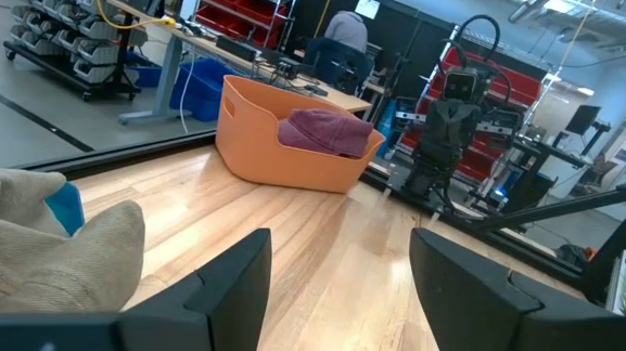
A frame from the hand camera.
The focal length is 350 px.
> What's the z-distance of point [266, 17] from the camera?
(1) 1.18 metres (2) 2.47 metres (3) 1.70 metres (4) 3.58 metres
(4) 3.58 metres
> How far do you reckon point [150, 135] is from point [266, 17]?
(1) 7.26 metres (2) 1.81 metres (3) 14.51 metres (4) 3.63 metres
(2) 1.81 metres
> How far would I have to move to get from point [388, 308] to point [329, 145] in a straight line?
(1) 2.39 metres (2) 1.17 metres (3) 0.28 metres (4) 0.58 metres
(3) 0.28 metres
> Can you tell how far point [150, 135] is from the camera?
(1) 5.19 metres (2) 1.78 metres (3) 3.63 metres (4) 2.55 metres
(4) 2.55 metres
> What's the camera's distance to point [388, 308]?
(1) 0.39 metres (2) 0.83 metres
(1) 0.39 metres
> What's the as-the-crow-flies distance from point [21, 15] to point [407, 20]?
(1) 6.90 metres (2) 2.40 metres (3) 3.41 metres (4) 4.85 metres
(3) 3.41 metres
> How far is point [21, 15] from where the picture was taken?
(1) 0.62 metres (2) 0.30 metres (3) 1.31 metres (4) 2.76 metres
(4) 2.76 metres
